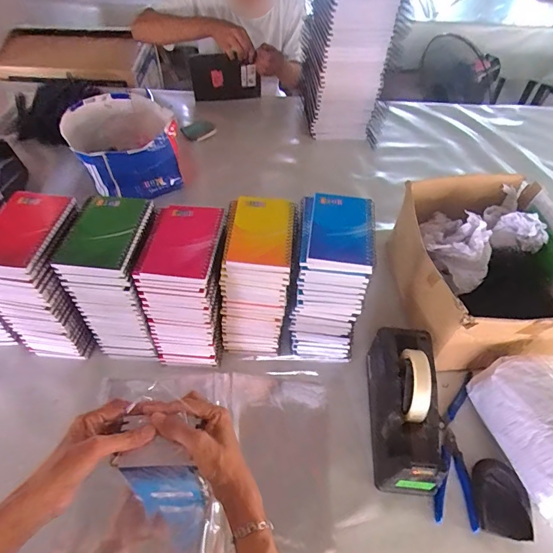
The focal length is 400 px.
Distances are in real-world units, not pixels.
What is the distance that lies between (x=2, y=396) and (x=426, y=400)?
58.6cm

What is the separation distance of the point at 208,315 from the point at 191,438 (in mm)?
160

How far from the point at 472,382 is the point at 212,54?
89.2 centimetres

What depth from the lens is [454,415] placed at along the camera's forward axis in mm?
584

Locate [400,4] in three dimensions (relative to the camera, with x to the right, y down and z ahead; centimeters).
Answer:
(24.4, -53.7, 78.4)

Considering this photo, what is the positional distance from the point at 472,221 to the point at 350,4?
49.9 cm

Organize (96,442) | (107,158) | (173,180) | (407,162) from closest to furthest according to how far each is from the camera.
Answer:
(96,442), (107,158), (173,180), (407,162)

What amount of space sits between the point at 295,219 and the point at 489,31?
1.390 meters

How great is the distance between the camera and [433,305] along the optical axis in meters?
0.569

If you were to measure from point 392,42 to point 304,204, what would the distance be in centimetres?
53.6

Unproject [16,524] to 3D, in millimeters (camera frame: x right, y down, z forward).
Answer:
(-227, 216, 346)

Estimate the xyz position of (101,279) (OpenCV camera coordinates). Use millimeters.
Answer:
(-212, 4, 481)

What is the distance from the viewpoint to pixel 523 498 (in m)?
0.499

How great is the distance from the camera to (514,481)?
1.662 ft

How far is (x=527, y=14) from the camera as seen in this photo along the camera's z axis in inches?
62.86

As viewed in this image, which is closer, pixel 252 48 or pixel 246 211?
pixel 246 211

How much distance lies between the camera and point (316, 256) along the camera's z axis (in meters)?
0.491

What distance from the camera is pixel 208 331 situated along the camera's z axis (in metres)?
0.550

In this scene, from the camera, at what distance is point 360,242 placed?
50.1cm

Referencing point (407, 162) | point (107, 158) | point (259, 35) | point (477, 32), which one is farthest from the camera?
point (477, 32)

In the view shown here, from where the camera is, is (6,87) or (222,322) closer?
(222,322)

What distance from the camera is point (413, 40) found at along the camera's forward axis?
4.615 ft

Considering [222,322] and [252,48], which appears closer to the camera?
[222,322]
